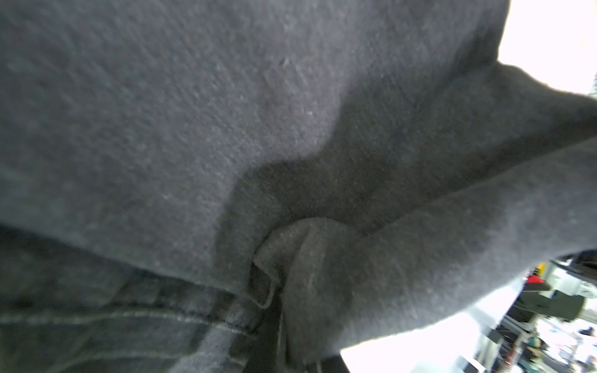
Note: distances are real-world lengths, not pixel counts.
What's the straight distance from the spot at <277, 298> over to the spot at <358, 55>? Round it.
4 inches

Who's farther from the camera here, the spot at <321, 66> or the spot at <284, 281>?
the spot at <284, 281>

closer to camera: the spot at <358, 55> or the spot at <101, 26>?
the spot at <101, 26>

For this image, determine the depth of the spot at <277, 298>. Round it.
3 inches

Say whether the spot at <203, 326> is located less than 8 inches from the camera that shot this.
yes

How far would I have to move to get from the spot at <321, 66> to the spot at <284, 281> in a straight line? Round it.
3 inches

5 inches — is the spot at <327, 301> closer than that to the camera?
yes

